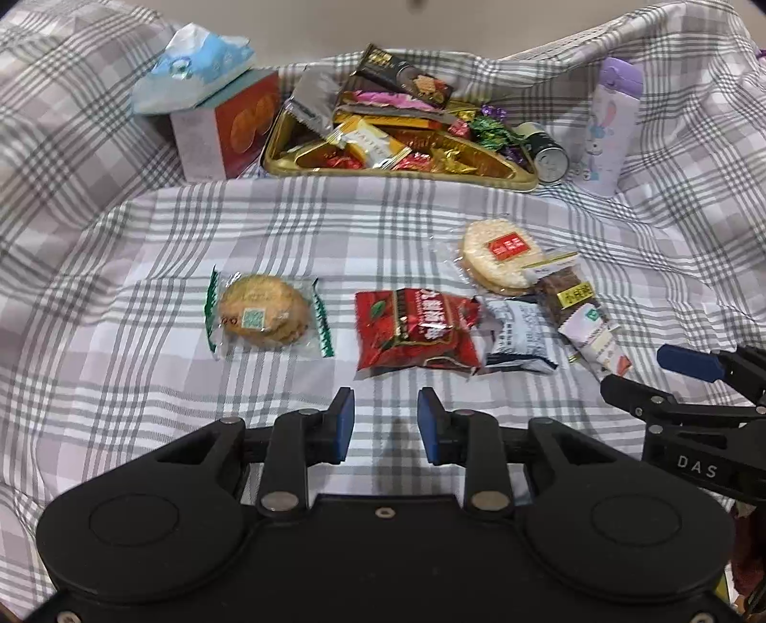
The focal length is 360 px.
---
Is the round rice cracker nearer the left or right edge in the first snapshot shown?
right
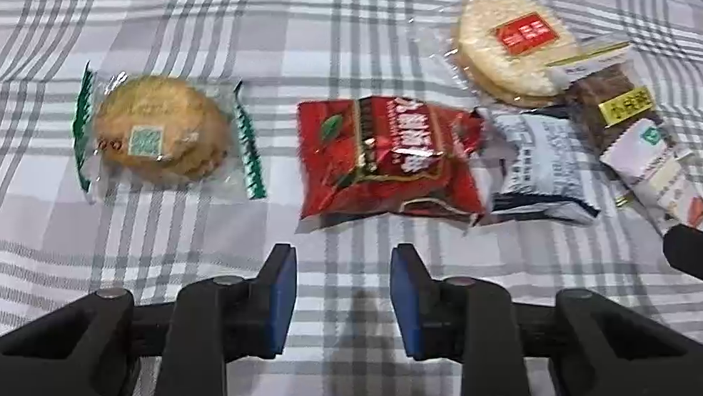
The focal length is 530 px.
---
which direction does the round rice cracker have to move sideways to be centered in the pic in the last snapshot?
left
